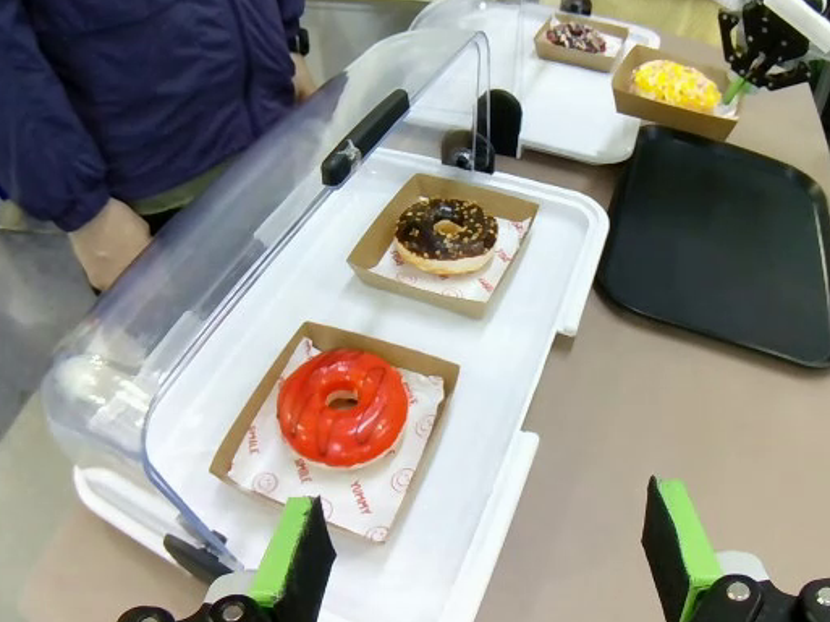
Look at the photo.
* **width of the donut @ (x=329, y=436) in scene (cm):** 9.0
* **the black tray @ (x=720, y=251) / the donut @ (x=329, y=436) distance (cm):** 42.8
